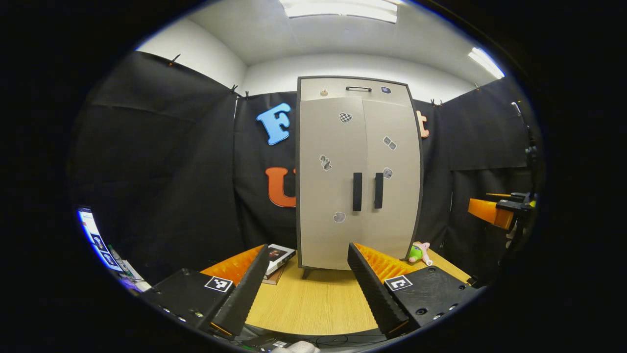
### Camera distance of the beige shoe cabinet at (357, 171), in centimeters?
Around 49 cm.

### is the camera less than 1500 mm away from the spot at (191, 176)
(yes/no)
Yes.

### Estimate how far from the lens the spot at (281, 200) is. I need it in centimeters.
Around 106 cm.

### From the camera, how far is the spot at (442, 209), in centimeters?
Around 104 cm.

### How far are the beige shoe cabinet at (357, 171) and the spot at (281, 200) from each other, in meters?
Around 0.70 m.

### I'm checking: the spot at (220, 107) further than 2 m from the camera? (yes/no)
No.

